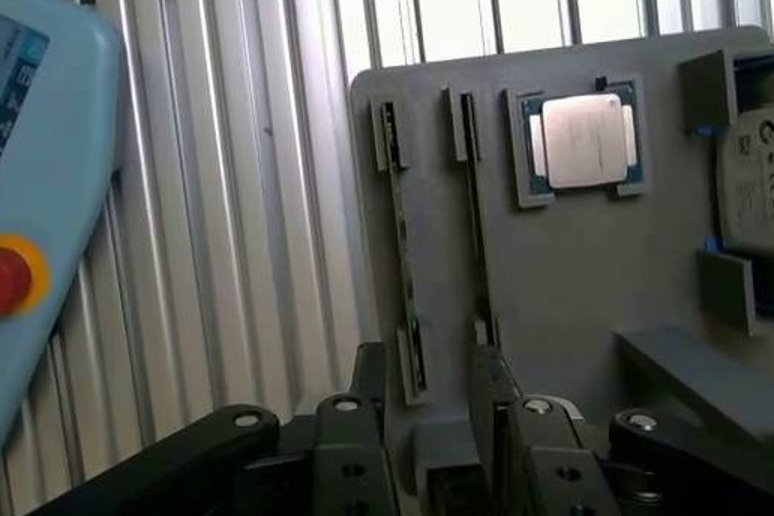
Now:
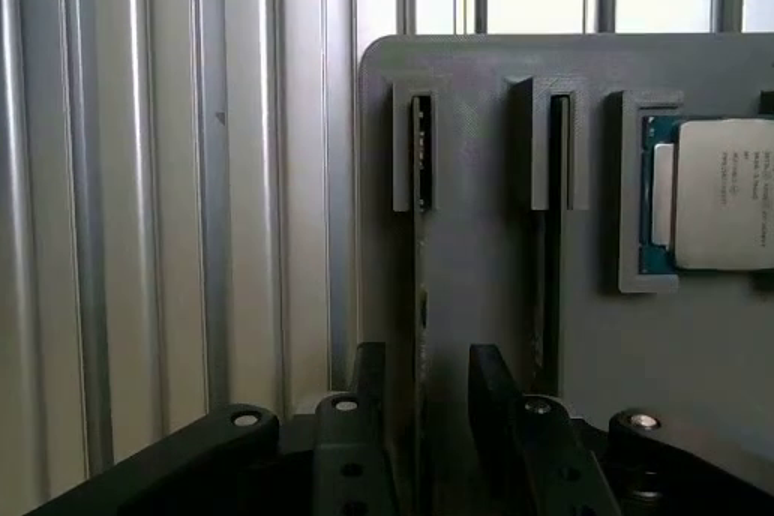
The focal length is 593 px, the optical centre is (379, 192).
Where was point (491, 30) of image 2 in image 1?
[428, 59]
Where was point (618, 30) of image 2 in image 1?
[505, 51]
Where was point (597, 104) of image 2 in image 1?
[496, 96]
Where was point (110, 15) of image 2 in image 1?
[196, 76]
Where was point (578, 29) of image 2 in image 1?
[480, 53]
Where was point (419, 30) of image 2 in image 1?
[384, 65]
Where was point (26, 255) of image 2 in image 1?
[157, 229]
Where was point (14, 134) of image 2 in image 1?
[144, 155]
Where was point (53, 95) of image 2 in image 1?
[165, 128]
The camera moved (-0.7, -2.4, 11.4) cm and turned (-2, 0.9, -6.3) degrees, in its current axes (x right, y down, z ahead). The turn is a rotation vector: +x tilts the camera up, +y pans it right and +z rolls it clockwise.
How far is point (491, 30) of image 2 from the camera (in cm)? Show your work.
Same point in image 1: (428, 59)
Lens distortion: small
Without the rotation = (428, 59) rotated by (2, -0.9, 6.3) degrees = (435, 43)
Parallax in x = 435 - 491 = -56 px
Pixels from centre = 435 - 379 = 56 px
Depth = (focal length · move right - pixels from centre · move ahead) / parallax = (593 · (-0.7) - 56 · 11.4) / (-56) = (-415.1 - 638.4) / (-56) = -1053.5 / (-56) = 18.8 cm
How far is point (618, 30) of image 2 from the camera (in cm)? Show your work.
Same point in image 1: (505, 51)
Lens distortion: small
Without the rotation = (505, 51) rotated by (2, -0.9, 6.3) degrees = (512, 44)
Parallax in x = 512 - 618 = -106 px
Pixels from centre = 512 - 379 = 133 px
Depth = (focal length · move right - pixels from centre · move ahead) / parallax = (593 · (-0.7) - 133 · 11.4) / (-106) = (-415.1 - 1516.2) / (-106) = -1931.3 / (-106) = 18.2 cm
